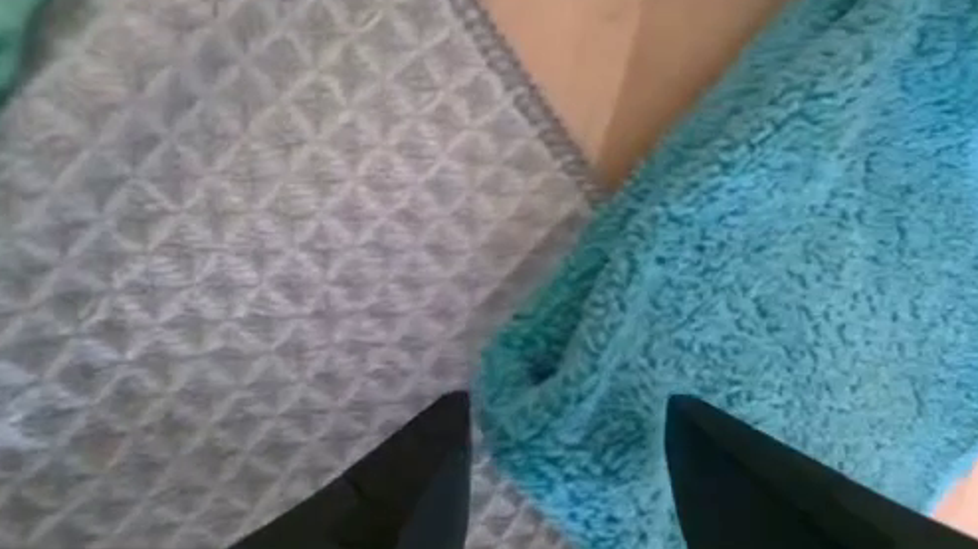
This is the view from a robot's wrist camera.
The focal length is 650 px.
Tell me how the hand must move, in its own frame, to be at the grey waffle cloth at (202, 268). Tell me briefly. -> Estimate: 5.0cm left, 3.3cm up and 1.2cm back.
